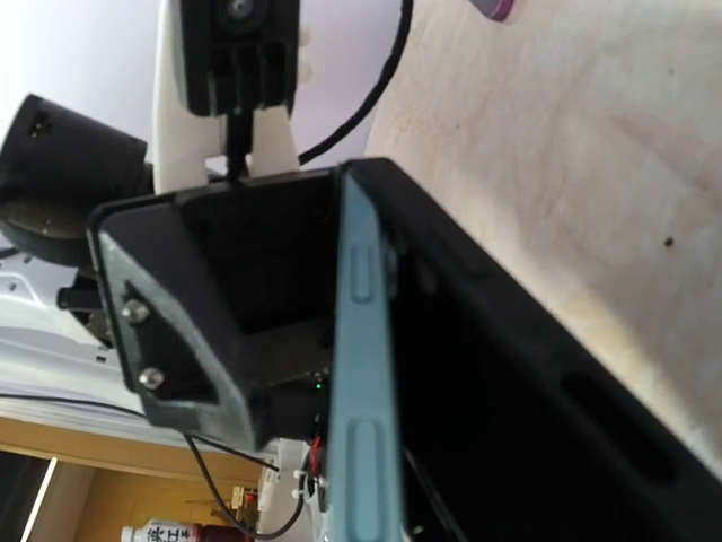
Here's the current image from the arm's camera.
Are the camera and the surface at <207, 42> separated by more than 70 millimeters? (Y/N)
Y.

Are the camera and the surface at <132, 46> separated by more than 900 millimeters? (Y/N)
N.

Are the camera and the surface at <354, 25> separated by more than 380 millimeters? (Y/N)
Y.

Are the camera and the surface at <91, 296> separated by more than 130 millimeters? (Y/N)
Y.

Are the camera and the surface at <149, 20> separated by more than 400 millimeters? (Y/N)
Y.

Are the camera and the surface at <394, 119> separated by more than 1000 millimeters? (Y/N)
N.

